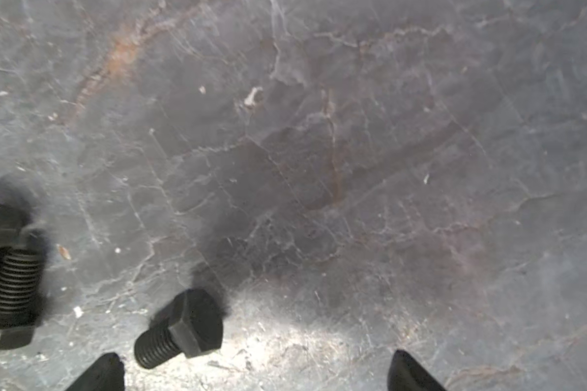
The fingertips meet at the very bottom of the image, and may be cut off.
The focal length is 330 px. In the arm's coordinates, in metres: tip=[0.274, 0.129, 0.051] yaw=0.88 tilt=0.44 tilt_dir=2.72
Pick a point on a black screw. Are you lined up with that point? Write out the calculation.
Black screw: at (181, 329)
Going straight down, the gripper lands at: (264, 314)
Gap right in the image ≈ -0.027 m
Gap up in the image ≈ 0.003 m
Image right, in the arm's axes = (cos(yaw), sin(yaw)) = (cos(0.88), sin(0.88)) = (0.637, 0.771)
Image up, in the arm's axes = (-sin(yaw), cos(yaw)) = (-0.771, 0.637)
Move = gap right × image right + gap up × image up = -0.027 × (0.637, 0.771) + 0.003 × (-0.771, 0.637) = (-0.020, -0.019) m
Target = tip + move = (0.274, 0.129) + (-0.020, -0.019) = (0.254, 0.110) m
Distance to move = √((-0.020)² + (-0.019)²) = 0.028 m
Lined up (within 0.02 m)? 0.028 ≥ 0.02, so no
